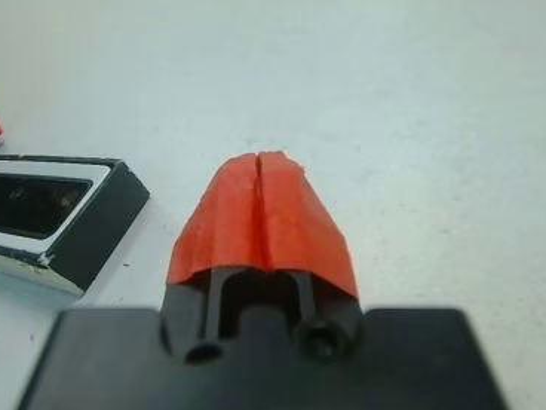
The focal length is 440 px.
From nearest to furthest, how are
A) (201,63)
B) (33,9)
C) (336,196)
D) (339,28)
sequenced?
(336,196)
(339,28)
(201,63)
(33,9)

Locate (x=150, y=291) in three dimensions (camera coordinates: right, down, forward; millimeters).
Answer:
(-40, 29, 144)

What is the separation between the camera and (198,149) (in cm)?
19.0

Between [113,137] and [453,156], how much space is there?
166mm

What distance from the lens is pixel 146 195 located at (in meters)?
0.177

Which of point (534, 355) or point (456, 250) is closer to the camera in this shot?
point (534, 355)

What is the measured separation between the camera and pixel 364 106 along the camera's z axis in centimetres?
16.9

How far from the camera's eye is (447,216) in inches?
4.87

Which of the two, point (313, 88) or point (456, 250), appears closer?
point (456, 250)

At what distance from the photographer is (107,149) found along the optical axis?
220 mm

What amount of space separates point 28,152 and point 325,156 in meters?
0.188

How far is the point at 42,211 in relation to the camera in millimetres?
165

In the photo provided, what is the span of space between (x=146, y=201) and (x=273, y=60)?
0.315 feet

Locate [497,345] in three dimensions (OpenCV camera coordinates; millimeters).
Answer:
(49, 30, 98)

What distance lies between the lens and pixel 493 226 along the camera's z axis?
0.117 meters

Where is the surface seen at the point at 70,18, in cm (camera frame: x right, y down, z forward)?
(-18.9, -17.4, 40.6)

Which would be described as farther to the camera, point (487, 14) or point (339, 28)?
point (339, 28)

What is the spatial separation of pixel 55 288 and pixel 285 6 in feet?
0.627

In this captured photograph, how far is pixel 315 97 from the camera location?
184 millimetres

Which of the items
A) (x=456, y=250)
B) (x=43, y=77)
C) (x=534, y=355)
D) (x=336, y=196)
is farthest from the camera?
(x=43, y=77)

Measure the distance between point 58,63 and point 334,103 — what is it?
0.258 m

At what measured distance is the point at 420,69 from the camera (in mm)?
172

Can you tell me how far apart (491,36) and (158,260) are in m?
0.148
